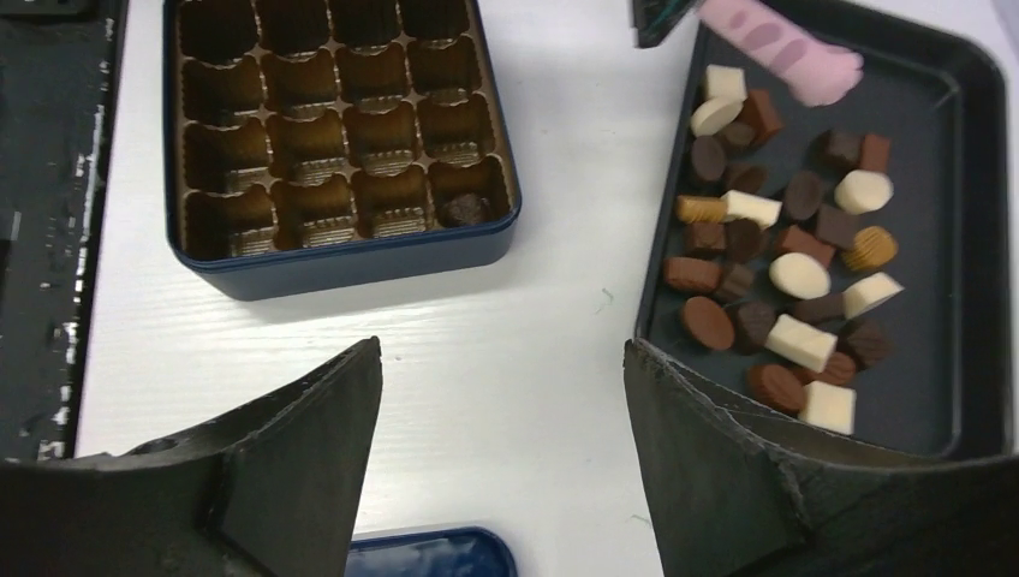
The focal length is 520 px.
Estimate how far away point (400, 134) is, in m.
0.33
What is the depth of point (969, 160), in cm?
39.1
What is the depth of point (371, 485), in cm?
28.7
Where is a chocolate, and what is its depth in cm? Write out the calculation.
Location: (705, 319)
Endpoints: (686, 301), (731, 346)
Size in the image = √((731 − 686)² + (346 − 301)²) = 64 px
Actual size ≈ 3.9 cm
Depth = focal length × actual size ÷ size in the image = 520 × 3.9 ÷ 64 = 31.7 cm
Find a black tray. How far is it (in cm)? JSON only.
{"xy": [924, 101], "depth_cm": 41.3}
